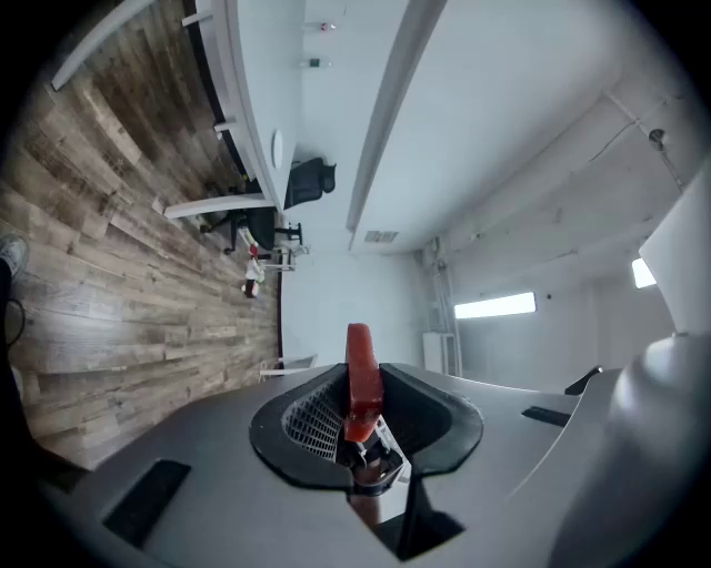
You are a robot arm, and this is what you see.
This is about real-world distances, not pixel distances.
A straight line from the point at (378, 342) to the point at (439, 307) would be 1.34 meters long.
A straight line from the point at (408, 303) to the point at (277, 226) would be 2.82 meters long.
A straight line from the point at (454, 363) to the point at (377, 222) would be 2.63 meters long.
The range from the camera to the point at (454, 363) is 2.45 meters.
